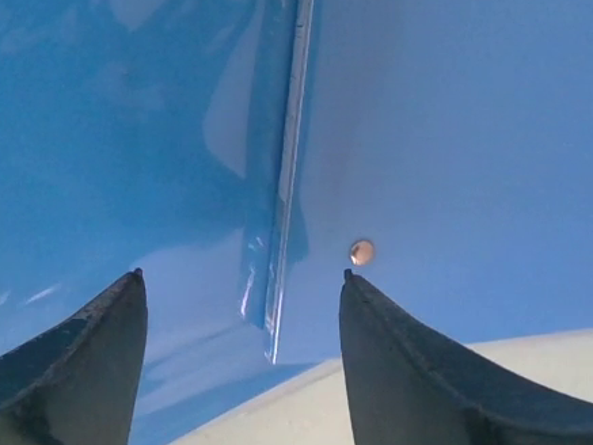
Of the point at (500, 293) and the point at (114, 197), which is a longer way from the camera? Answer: The point at (500, 293) lies farther out.
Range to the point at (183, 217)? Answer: It's about 171 millimeters away.
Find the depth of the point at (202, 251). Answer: It's about 177 millimeters away.
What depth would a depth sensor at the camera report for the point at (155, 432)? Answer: 190 millimeters, roughly.
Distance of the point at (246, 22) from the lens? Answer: The point at (246, 22) sits about 158 millimeters away.
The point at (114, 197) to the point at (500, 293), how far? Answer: Estimated: 130 millimeters.
